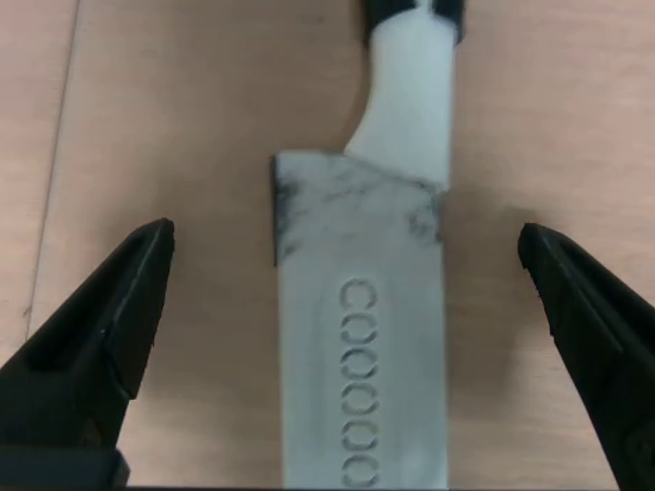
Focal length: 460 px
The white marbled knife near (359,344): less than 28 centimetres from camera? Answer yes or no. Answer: Yes
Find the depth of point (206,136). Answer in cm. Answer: 13.5 centimetres
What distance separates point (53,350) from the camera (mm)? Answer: 77 millimetres
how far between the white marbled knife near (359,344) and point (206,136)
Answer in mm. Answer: 75 millimetres
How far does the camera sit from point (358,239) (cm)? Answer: 12.1 centimetres
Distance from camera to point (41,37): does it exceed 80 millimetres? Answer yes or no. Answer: Yes
